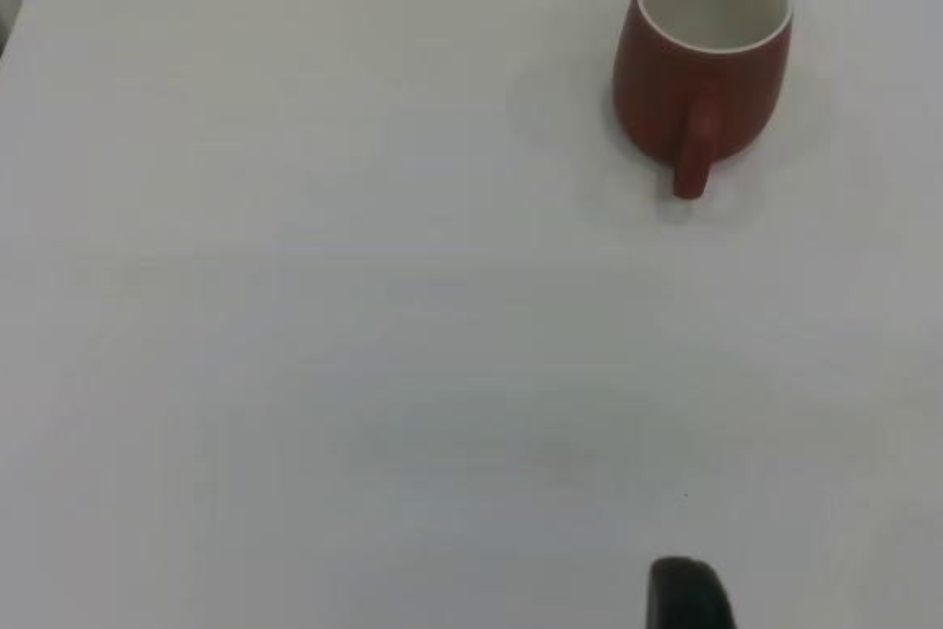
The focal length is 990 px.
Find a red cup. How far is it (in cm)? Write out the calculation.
Pixel: (698, 65)
Endpoints: (613, 99), (776, 99)
Size in the image = 776 - 613 = 163 px
True size ≈ 8.5 cm
Distance from the camera = focal length × true size / size in the image = 990 × 8.5 / 163 = 51.6 cm
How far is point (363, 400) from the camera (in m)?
0.48
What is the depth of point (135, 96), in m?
0.57
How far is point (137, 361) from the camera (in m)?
0.50
